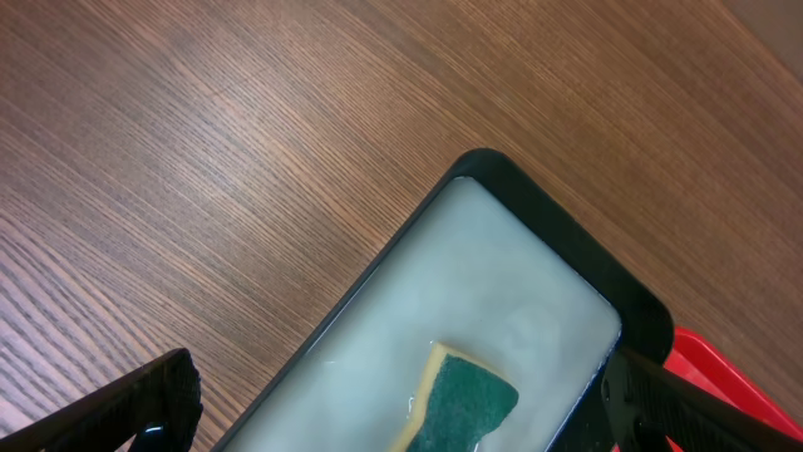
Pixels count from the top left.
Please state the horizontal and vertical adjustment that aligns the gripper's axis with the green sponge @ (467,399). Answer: Right 1.5 in, down 4.9 in
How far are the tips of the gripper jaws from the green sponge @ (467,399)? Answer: Approximately 6.5 in
